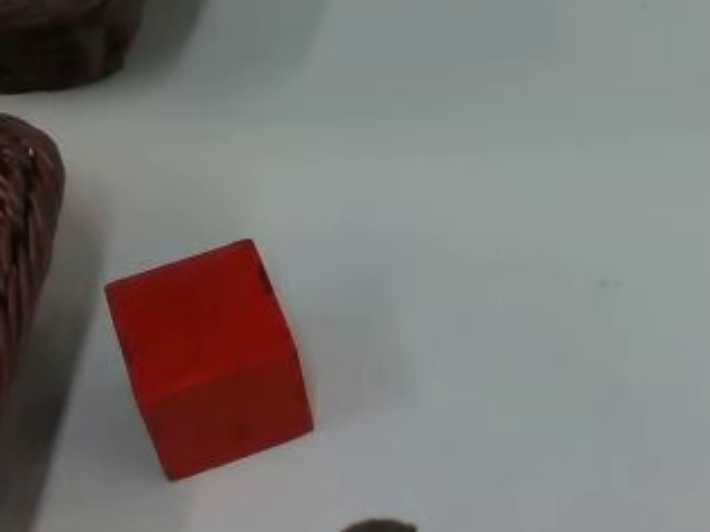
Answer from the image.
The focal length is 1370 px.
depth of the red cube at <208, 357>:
16.4 in
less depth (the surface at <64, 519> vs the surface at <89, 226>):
the surface at <64, 519>
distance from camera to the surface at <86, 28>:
20.5 in
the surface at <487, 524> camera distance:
16.7 in
